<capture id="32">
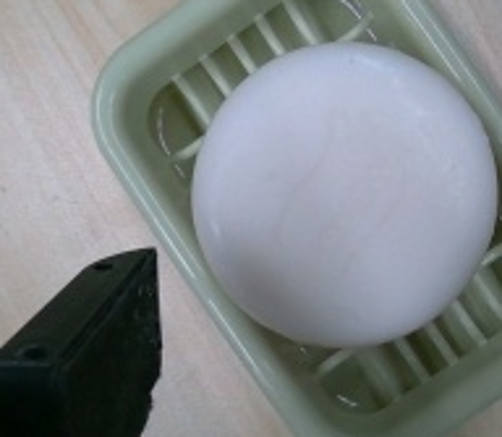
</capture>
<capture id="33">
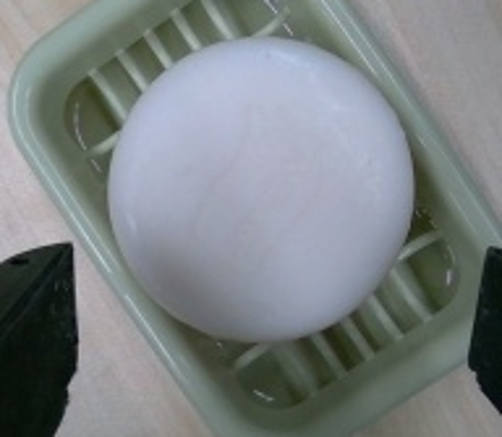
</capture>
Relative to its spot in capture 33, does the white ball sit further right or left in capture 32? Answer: right
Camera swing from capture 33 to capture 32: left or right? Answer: left
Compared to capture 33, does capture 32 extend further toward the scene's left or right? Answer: left
